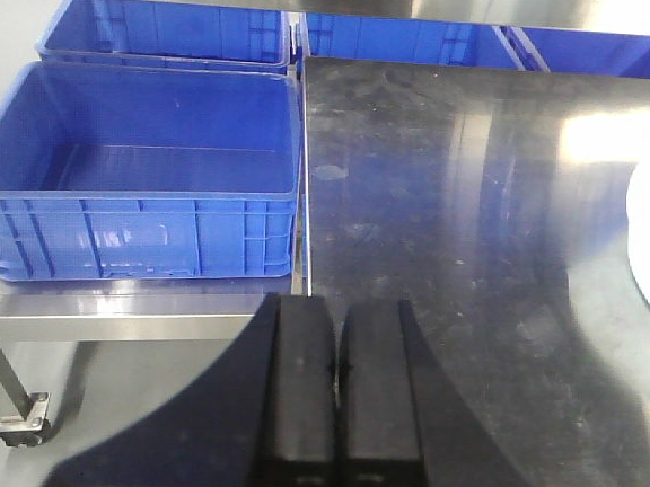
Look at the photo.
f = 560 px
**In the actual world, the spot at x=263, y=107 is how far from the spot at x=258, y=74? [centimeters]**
6.1 cm

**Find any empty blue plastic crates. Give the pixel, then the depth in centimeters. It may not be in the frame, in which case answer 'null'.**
x=145, y=148, 100.1 cm

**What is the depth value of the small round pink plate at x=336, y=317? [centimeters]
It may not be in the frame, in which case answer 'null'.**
null

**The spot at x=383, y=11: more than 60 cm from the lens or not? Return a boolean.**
false

